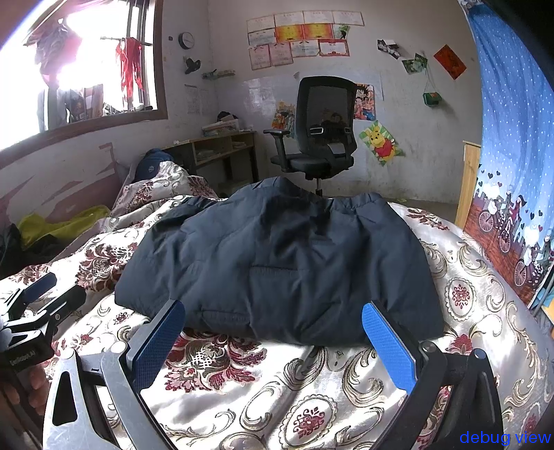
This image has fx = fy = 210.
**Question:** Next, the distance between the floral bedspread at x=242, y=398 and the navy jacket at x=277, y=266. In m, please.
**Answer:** 0.184 meters

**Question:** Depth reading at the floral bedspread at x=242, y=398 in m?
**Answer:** 0.215 meters

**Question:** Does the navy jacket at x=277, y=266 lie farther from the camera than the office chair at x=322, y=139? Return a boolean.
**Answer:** false

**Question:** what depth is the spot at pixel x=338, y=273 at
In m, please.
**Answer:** 0.265 meters

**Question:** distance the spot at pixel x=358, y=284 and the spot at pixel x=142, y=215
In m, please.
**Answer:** 0.742 meters

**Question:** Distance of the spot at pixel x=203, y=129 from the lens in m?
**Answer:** 1.652 meters

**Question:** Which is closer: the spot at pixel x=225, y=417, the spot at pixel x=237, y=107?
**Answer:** the spot at pixel x=225, y=417

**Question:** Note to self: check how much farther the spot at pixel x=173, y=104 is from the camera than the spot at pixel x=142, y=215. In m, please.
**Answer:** 0.577 meters

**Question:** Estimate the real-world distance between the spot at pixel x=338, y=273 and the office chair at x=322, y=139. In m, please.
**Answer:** 1.064 meters

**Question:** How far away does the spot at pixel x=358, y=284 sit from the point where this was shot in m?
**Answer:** 0.259 meters

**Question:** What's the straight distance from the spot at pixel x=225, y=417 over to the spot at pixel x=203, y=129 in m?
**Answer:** 1.991 meters

